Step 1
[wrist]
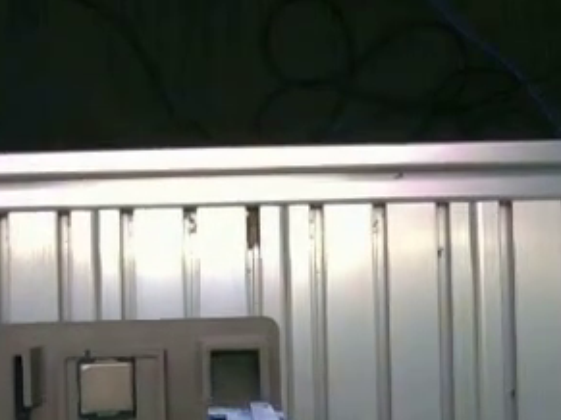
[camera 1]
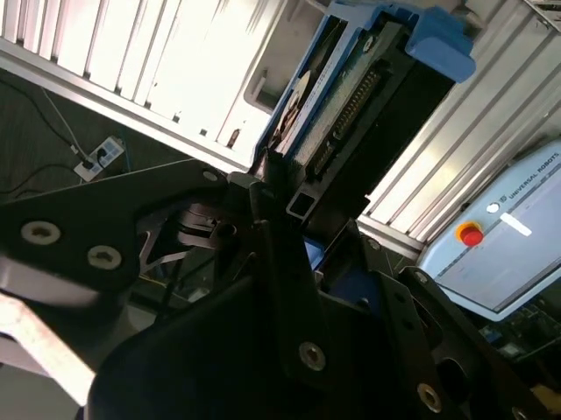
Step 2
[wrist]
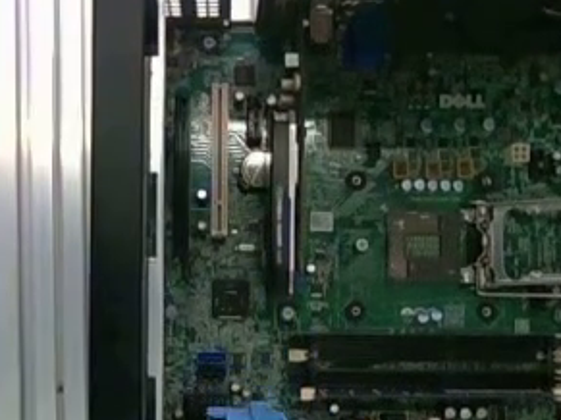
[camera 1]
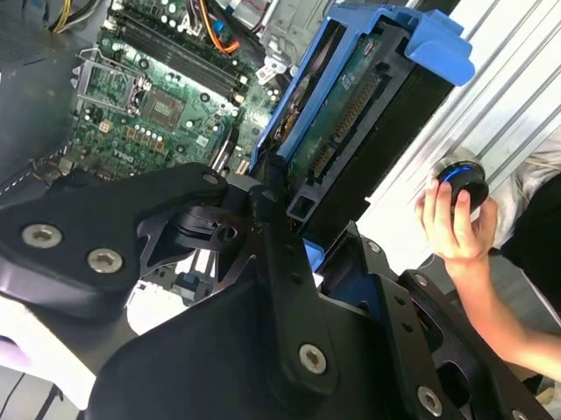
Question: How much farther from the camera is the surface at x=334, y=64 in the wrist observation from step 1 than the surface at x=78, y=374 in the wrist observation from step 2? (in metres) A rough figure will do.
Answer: 0.9 metres

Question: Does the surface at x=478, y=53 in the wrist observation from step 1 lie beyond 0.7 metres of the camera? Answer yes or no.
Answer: Yes

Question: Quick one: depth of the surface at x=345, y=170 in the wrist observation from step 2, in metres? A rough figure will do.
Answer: Approximately 0.4 metres

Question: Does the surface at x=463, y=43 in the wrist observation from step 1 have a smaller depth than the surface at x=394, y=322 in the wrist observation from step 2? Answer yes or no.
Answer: No

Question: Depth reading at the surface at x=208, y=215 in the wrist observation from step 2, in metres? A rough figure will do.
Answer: Approximately 0.4 metres

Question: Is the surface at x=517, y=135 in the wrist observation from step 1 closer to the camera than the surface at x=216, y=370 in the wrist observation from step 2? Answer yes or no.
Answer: No

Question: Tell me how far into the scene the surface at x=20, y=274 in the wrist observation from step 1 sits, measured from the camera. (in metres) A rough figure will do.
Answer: Approximately 0.5 metres

